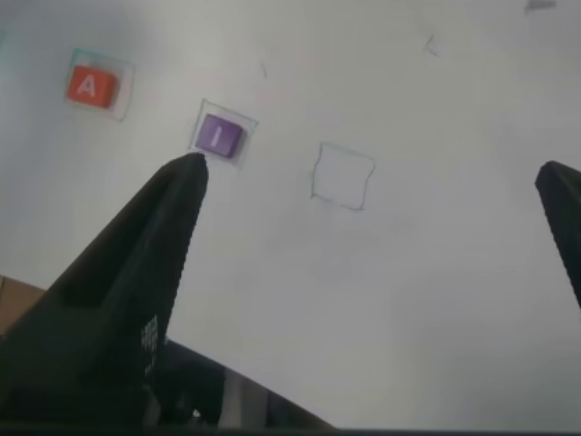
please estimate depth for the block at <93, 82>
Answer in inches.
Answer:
14.9 in
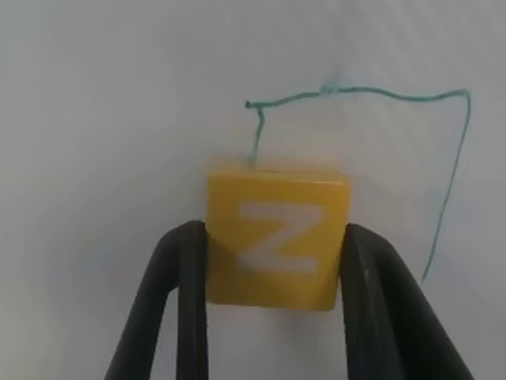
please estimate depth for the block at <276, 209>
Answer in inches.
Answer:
4.8 in
